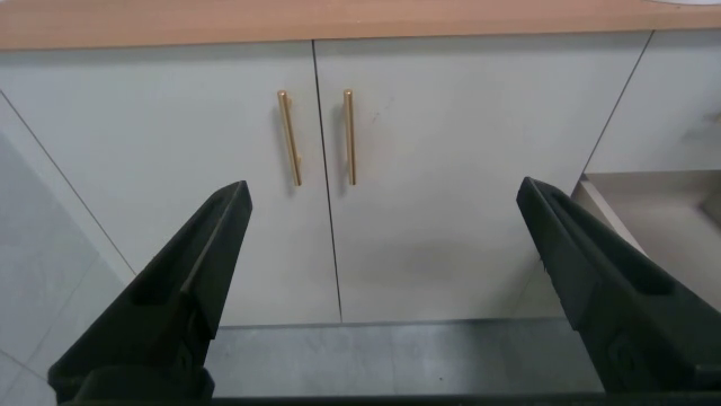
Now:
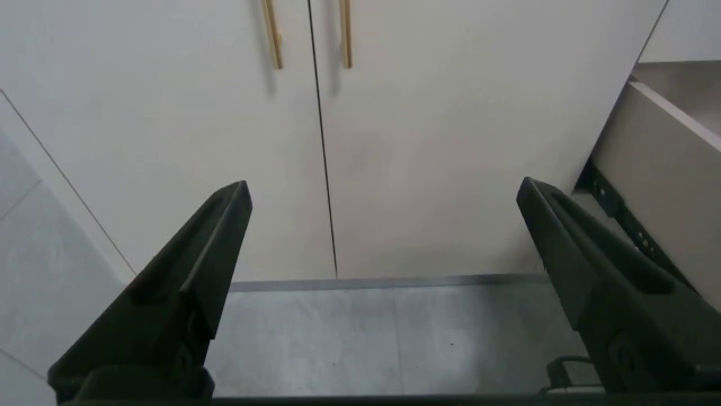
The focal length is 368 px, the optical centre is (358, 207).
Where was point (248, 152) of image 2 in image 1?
[270, 234]
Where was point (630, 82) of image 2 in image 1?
[580, 181]
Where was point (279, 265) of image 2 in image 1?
[292, 312]
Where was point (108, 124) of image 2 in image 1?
[157, 215]
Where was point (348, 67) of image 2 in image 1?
[353, 183]
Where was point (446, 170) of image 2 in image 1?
[434, 244]
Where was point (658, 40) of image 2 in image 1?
[603, 156]
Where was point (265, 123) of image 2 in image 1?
[284, 214]
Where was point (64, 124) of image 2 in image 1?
[122, 215]
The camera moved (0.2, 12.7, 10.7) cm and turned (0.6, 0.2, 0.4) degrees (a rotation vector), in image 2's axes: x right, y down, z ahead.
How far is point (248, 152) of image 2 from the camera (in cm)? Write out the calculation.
Match in image 1: (270, 234)
Lens distortion: small
With the camera's turn undone = (270, 234) rotated by (-0.6, -0.2, -0.4) degrees = (269, 239)
Disparity in y = 239 - 152 = 87 px
Pixels from centre = 239 - 207 = 32 px
Depth = (focal length * move down - pixels from centre * move ahead) / disparity = (368 * 12.7 - 32 * 10.7) / 87 = (4673.6 - 342.4) / 87 = 4331.2 / 87 = 49.8 cm
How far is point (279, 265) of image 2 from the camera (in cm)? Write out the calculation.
Match in image 1: (292, 312)
Lens distortion: small
With the camera's turn undone = (292, 312) rotated by (-0.6, -0.2, -0.4) degrees = (291, 317)
Disparity in y = 317 - 265 = 52 px
Pixels from centre = 317 - 207 = 110 px
Depth = (focal length * move down - pixels from centre * move ahead) / disparity = (368 * 12.7 - 110 * 10.7) / 52 = (4673.6 - 1177) / 52 = 3496.6 / 52 = 67.2 cm
